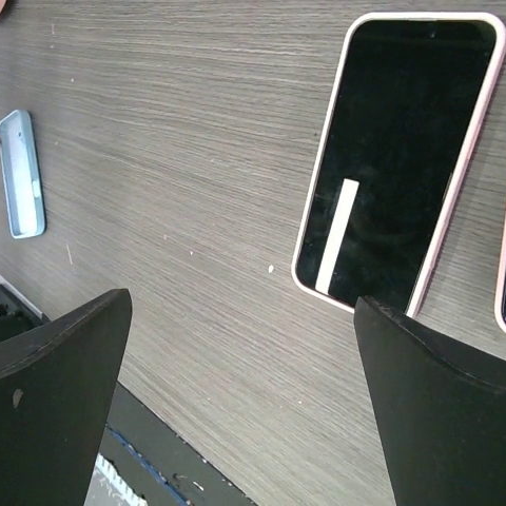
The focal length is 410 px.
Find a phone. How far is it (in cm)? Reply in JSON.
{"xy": [416, 76], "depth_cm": 21.1}
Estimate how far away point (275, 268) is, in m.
0.292
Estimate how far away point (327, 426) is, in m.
0.279
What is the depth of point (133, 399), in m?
0.419
